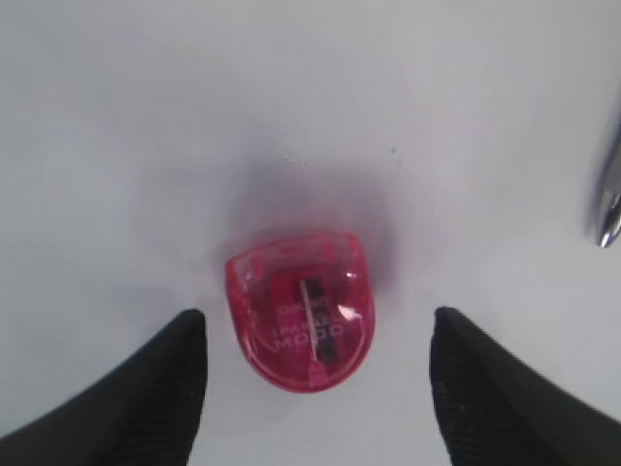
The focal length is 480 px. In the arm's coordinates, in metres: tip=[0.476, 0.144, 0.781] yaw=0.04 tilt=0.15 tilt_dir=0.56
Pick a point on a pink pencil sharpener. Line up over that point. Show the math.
Pink pencil sharpener: pixel (298, 320)
Spot straight below the gripper: (320, 341)
Error right in the picture ≈ -0.006 m
Error up in the picture ≈ 0.006 m
Picture right, in the arm's axes = (cos(yaw), sin(yaw)) = (cos(0.04), sin(0.04)) = (0.999, 0.040)
Picture up, in the arm's axes = (-sin(yaw), cos(yaw)) = (-0.040, 0.999)
Move = error right × picture right + error up × picture up = -0.006 × (0.999, 0.040) + 0.006 × (-0.040, 0.999) = (-0.006, 0.006) m
Goal = tip + move = (0.476, 0.144) + (-0.006, 0.006) = (0.470, 0.150) m
Distance to move = √((-0.006)² + 0.006²) = 0.008 m
Already lined up (within 0.02 m)? 0.008 < 0.02, so yes
